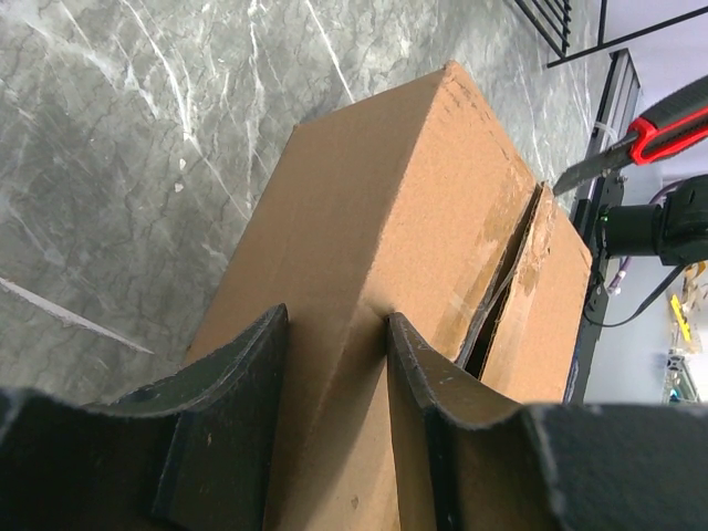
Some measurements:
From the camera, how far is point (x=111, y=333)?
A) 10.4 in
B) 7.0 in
B)
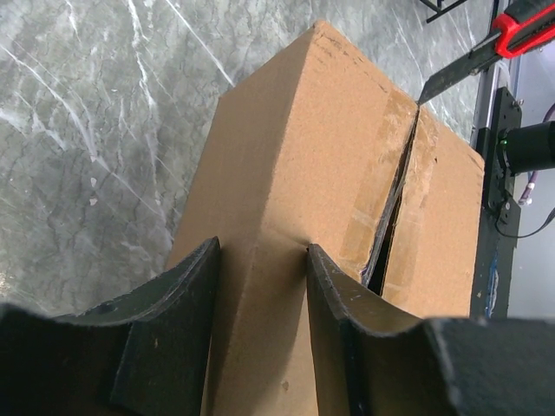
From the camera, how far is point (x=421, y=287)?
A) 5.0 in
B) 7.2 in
B)
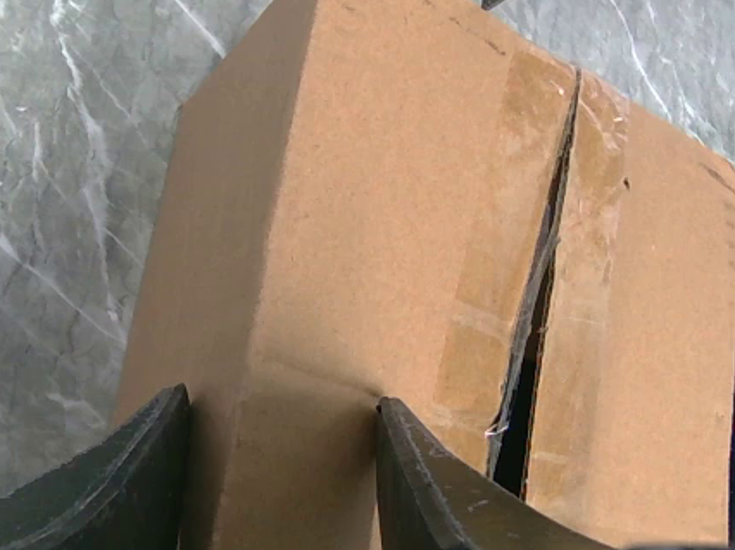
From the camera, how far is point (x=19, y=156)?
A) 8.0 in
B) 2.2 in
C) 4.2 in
A)
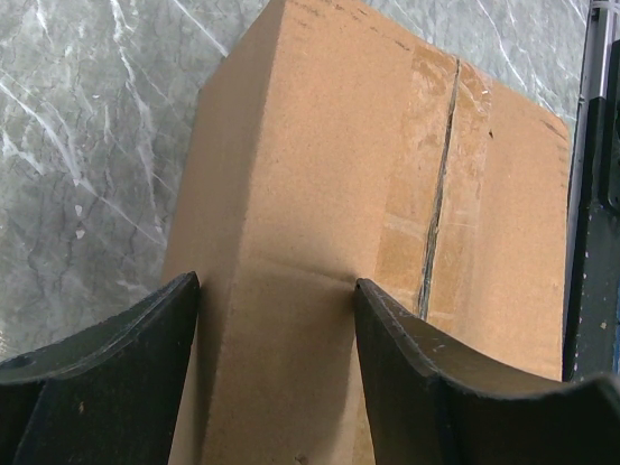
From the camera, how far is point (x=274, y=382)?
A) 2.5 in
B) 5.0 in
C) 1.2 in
B)
